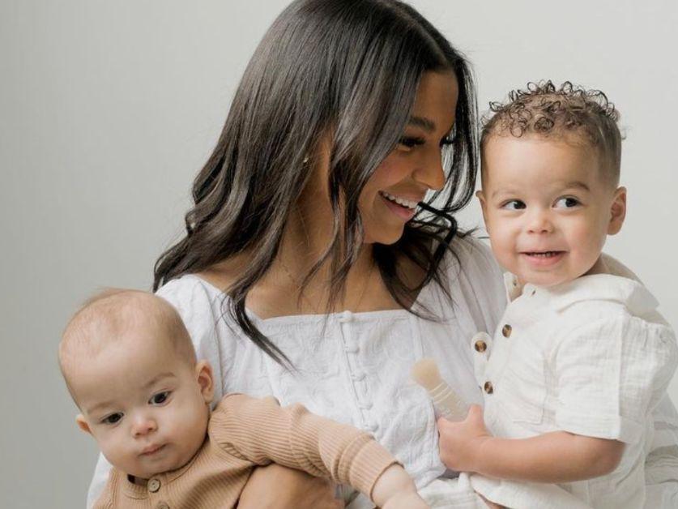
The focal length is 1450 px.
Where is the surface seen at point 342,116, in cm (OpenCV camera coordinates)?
(1, -24, 251)

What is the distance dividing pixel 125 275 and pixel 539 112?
1.90 m

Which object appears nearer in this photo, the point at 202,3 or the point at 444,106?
the point at 444,106

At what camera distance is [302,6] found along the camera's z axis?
8.55ft

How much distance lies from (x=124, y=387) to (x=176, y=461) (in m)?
0.15

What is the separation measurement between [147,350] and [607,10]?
82.5 inches

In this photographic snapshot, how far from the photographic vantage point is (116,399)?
2214mm

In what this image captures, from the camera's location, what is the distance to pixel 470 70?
8.96 ft

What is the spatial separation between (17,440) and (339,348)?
155 centimetres

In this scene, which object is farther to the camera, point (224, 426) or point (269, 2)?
point (269, 2)

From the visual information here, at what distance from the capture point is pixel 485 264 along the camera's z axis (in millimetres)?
2769

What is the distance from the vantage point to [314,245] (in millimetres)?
2629

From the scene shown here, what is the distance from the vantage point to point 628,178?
12.8 feet

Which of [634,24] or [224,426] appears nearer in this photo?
[224,426]

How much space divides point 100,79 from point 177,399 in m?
1.72

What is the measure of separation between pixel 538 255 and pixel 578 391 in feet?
0.75

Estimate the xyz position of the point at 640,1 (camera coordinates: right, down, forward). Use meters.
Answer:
(0.81, -0.68, 3.85)

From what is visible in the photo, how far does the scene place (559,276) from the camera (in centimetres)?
225

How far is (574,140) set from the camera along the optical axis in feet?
7.17

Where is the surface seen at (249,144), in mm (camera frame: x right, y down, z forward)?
(-161, -197, 2601)

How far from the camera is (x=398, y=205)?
8.39 feet
